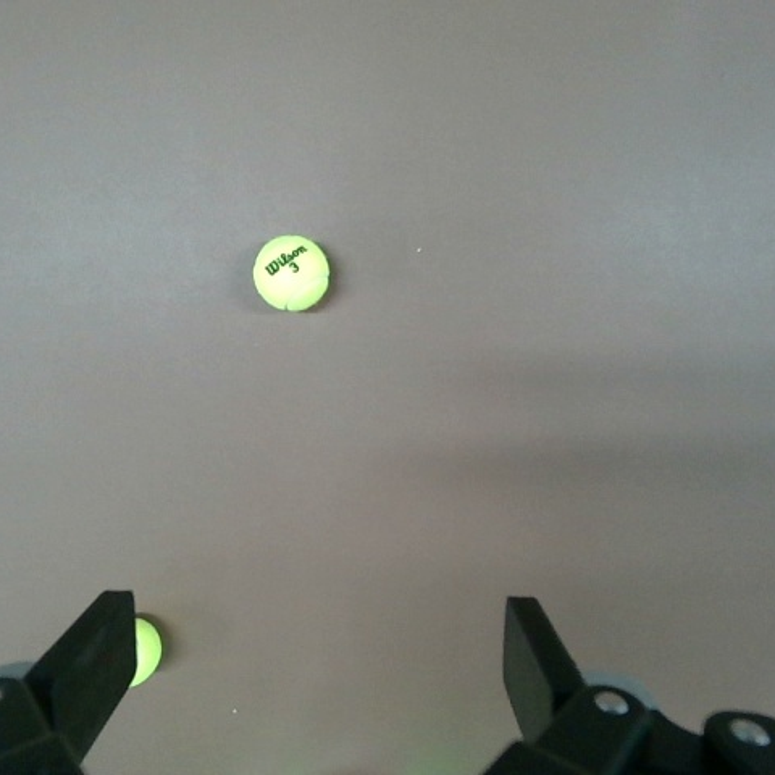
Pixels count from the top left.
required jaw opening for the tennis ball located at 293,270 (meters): 0.07
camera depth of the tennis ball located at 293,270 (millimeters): 547
